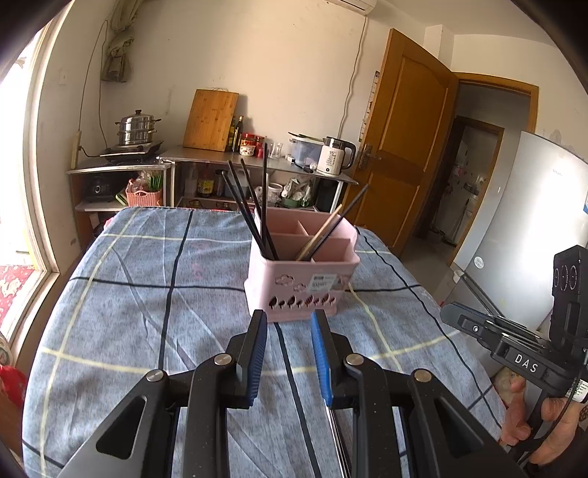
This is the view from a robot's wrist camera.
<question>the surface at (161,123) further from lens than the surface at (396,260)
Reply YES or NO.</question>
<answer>YES</answer>
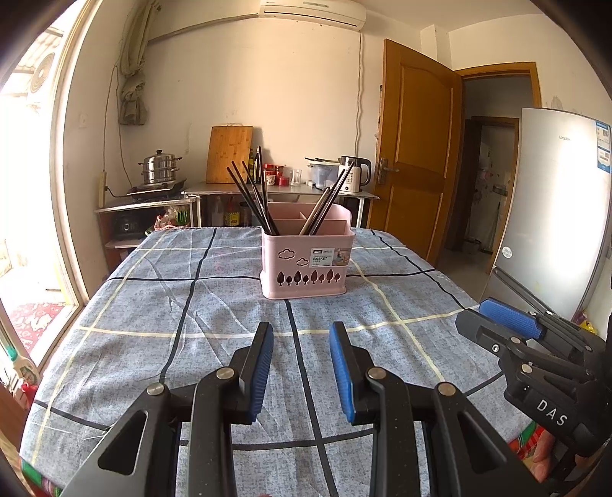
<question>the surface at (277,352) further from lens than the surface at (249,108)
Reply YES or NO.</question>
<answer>NO</answer>
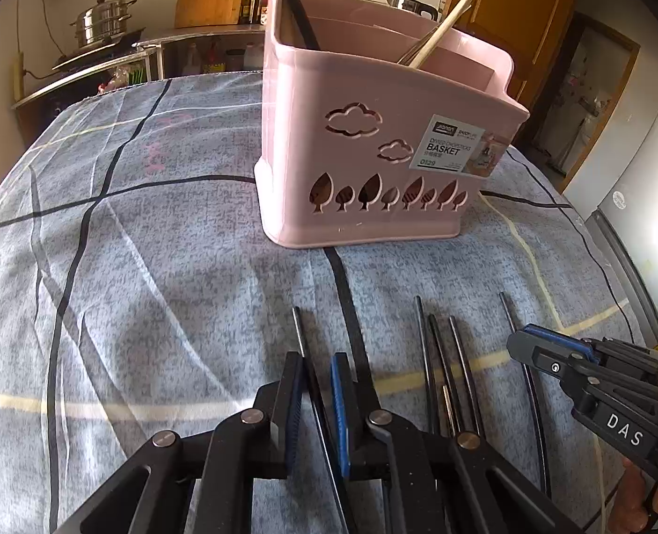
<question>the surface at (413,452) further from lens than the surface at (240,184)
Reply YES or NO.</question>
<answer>NO</answer>
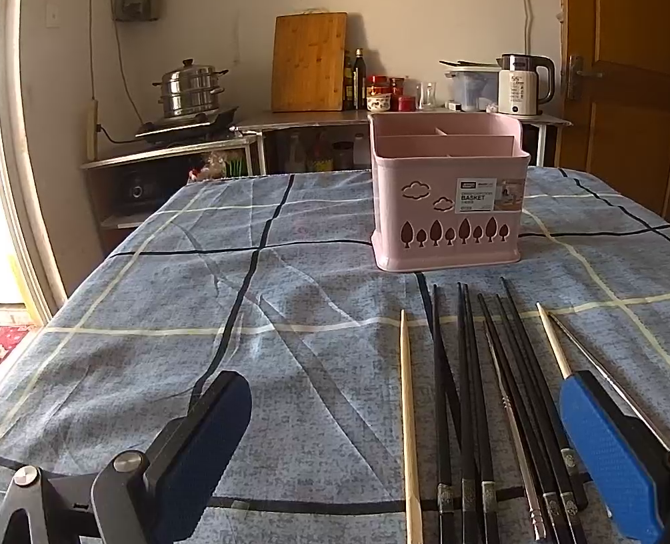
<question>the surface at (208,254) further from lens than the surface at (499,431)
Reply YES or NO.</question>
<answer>YES</answer>
